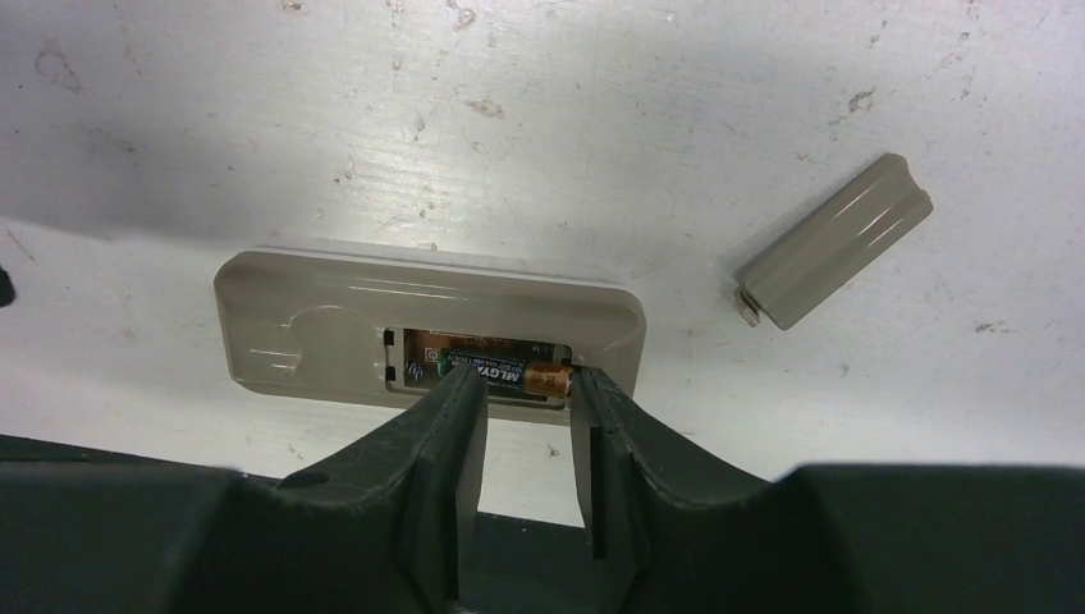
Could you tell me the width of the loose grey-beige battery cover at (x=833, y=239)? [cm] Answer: 2.3 cm
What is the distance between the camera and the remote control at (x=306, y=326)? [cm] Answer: 16.5 cm
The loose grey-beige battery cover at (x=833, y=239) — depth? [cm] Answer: 16.2 cm
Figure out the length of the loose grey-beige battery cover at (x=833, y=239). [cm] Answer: 6.0 cm
